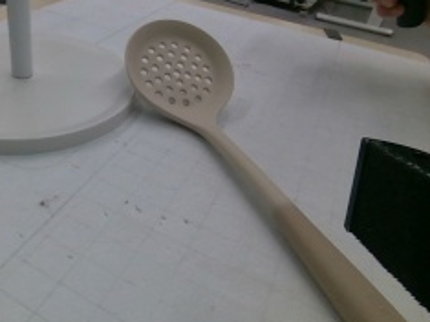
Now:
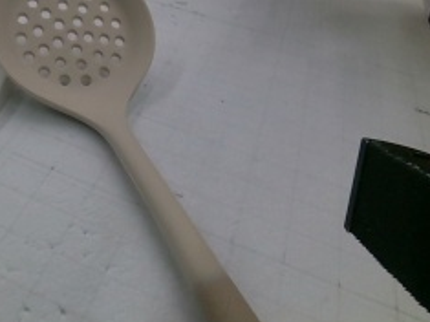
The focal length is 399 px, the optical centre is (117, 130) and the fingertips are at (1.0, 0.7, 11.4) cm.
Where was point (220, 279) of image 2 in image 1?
[290, 205]
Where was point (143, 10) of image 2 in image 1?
[226, 61]
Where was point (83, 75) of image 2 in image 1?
[184, 99]
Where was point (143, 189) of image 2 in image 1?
[233, 164]
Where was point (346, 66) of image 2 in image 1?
[378, 115]
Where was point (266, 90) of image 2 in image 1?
[315, 123]
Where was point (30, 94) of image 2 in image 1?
[150, 106]
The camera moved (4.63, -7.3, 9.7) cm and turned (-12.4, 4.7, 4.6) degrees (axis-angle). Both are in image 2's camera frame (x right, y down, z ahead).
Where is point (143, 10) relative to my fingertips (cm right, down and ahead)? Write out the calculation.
Same point in image 1: (226, 61)
Lens distortion: small
Corrected for the turn = (226, 61) rotated by (12.4, -4.7, -4.6) degrees = (188, -38)
Disparity in y = -38 - 10 = -48 px
Pixels from centre = -38 - 130 = -168 px
Depth = (focal length * move down - pixels from centre * move ahead) / disparity = (399 * (-7.3) - (-168) * 9.7) / (-48) = (-2912.7 - (-1629.6)) / (-48) = -1283.1 / (-48) = 26.7 cm
Right of the camera = (x - centre x) * depth / focal length = (143 - 117) * 26.7 / 399 = 1.7 cm
Down from the camera = (y - centre y) * depth / focal length = (10 - 130) * 26.7 / 399 = -8.0 cm
From the fingertips = (right, down, depth) - fingertips = (1.7, -8.0, 26.7) - (1.0, 0.7, 11.4) = (0.7, -8.7, 15.3) cm
Between the fingers? no
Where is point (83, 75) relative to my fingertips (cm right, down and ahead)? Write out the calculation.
Same point in image 1: (184, 99)
Lens distortion: small
Corrected for the turn = (184, 99) rotated by (12.4, -4.7, -4.6) degrees = (146, 6)
Disparity in y = 6 - 75 = -69 px
Pixels from centre = 6 - 130 = -124 px
Depth = (focal length * move down - pixels from centre * move ahead) / disparity = (399 * (-7.3) - (-124) * 9.7) / (-69) = (-2912.7 - (-1202.8)) / (-69) = -1709.9 / (-69) = 24.8 cm
Right of the camera = (x - centre x) * depth / focal length = (83 - 117) * 24.8 / 399 = -2.1 cm
Down from the camera = (y - centre y) * depth / focal length = (75 - 130) * 24.8 / 399 = -3.4 cm
From the fingertips = (right, down, depth) - fingertips = (-2.1, -3.4, 24.8) - (1.0, 0.7, 11.4) = (-3.1, -4.1, 13.4) cm
Between the fingers? no
